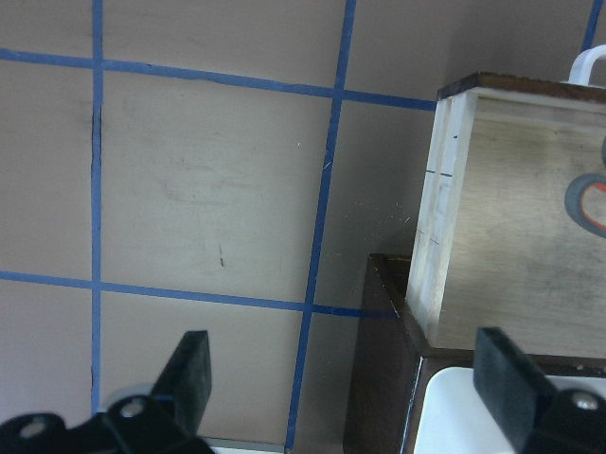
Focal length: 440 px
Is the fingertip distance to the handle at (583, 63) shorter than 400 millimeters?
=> Yes
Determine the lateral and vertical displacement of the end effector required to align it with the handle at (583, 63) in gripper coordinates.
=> 171 millimeters right; 117 millimeters up
